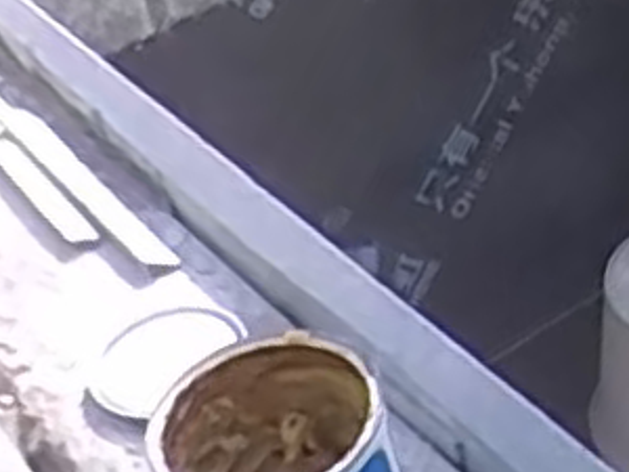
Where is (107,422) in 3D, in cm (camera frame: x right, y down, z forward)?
(-11.4, 10.6, 73.3)

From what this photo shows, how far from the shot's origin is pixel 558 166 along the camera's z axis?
1.823 m

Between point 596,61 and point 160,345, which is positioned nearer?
point 160,345

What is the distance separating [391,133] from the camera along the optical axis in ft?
5.296

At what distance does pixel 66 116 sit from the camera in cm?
100.9

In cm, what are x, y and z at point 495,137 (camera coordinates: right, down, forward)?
(25.0, -13.7, 171.9)

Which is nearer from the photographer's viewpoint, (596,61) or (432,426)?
(432,426)

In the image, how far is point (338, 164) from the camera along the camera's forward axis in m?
1.619

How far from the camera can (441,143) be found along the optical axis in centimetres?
165.9

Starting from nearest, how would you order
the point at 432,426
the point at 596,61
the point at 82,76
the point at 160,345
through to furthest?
the point at 432,426, the point at 160,345, the point at 82,76, the point at 596,61

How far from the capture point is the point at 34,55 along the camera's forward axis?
1048mm

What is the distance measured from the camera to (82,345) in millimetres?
789

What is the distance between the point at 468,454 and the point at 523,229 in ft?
4.204

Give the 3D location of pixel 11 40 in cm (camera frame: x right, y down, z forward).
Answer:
(-24.3, -15.9, 108.9)

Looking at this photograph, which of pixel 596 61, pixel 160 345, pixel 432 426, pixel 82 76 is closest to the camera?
pixel 432 426

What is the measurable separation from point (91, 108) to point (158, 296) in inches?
8.60

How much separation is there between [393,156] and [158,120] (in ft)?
2.514

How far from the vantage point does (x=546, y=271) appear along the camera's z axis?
1905mm

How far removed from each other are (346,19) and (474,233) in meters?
0.532

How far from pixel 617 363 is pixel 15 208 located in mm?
1174

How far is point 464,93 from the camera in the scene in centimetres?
164.8

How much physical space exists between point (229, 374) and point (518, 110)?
1.207 meters
